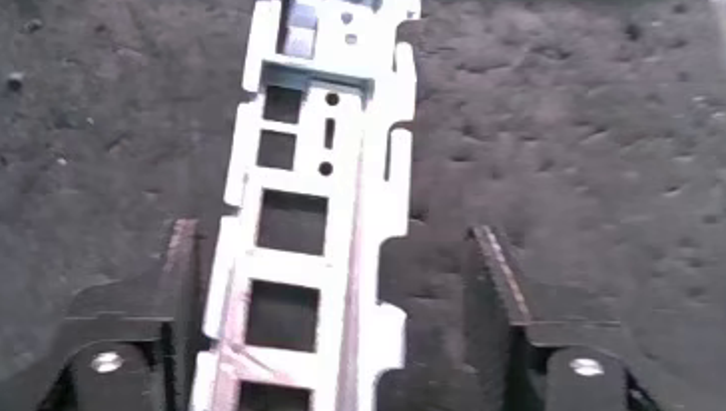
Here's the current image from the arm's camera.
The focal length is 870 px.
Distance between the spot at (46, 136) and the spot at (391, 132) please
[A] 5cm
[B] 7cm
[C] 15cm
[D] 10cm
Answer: [B] 7cm
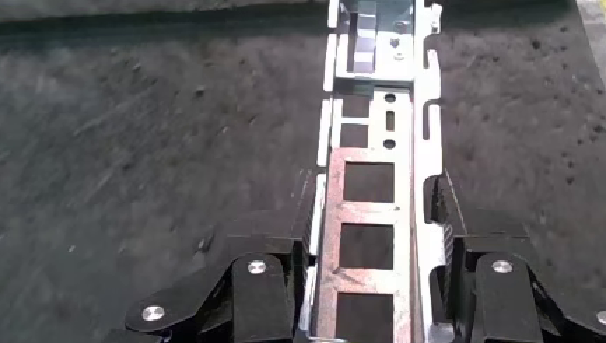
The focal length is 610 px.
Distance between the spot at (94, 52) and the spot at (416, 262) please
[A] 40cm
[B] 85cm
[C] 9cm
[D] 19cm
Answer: [D] 19cm
